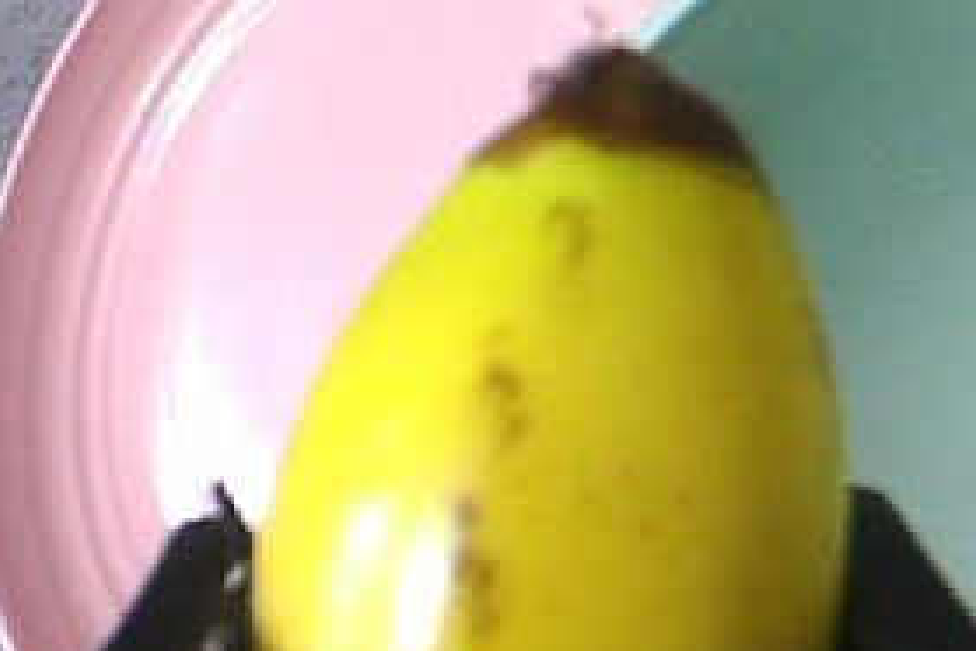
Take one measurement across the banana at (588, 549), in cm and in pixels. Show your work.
Actual size ≈ 3.1 cm
Endpoints: (262, 530), (842, 564)
Apparent size = √((842 - 262)² + (564 - 530)²) = 581 px
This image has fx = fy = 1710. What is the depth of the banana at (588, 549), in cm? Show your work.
Depth = focal length · actual size / apparent size = 1710 · 3.1 / 581 = 9.1 cm
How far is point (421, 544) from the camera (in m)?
0.085
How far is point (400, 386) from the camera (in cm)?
8.9
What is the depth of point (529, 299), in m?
0.089
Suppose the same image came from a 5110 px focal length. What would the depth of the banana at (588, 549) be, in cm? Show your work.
Depth = focal length · actual size / apparent size = 5110 · 3.1 / 581 = 27.3 cm
